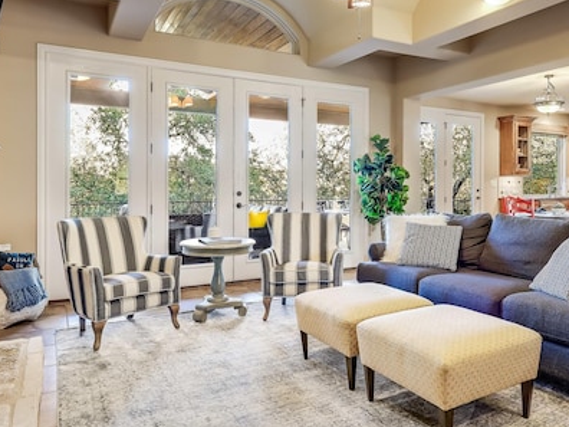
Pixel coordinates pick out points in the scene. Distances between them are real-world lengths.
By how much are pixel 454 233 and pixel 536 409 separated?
1.60 m

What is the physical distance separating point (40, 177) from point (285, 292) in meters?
2.50

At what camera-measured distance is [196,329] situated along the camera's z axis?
3745 millimetres

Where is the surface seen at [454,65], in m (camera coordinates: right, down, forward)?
(1.98, -1.72, 5.22)

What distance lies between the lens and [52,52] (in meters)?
4.58

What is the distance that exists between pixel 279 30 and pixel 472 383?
15.5 ft

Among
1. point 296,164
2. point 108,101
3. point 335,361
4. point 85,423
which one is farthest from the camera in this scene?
point 296,164

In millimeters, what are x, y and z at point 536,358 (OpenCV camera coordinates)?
(1187, 682, 2142)

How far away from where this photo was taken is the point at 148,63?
4941 millimetres

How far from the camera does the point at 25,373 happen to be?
9.45ft

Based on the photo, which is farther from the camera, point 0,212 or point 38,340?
point 0,212

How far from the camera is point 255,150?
5502 millimetres

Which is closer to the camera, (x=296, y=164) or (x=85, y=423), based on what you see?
(x=85, y=423)

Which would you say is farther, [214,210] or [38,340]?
[214,210]

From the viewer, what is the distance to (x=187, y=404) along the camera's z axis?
2528 millimetres

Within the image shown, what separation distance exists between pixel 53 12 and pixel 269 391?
3997mm

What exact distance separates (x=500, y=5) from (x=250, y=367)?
338 centimetres

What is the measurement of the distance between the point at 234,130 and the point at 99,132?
1.35m

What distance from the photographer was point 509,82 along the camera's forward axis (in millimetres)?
6410

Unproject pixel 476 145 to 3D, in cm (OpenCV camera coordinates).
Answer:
(334, -117, 785)

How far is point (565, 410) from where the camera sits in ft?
7.38

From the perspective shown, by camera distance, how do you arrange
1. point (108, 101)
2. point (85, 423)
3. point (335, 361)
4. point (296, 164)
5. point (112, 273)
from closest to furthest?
point (85, 423)
point (335, 361)
point (112, 273)
point (108, 101)
point (296, 164)

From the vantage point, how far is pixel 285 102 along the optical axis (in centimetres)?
566
